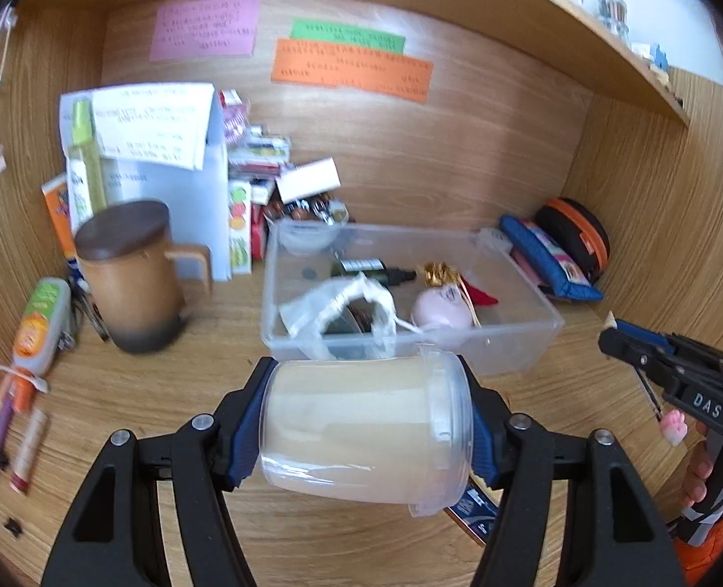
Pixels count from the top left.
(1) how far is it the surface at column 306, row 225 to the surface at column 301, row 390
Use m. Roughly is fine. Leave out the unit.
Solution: 0.23
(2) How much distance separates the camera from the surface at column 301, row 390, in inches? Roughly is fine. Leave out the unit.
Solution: 4
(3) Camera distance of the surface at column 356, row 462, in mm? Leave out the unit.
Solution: 77
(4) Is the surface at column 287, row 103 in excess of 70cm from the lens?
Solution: nope
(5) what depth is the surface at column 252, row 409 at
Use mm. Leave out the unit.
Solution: 85
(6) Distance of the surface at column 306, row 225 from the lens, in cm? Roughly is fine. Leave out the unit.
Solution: 30
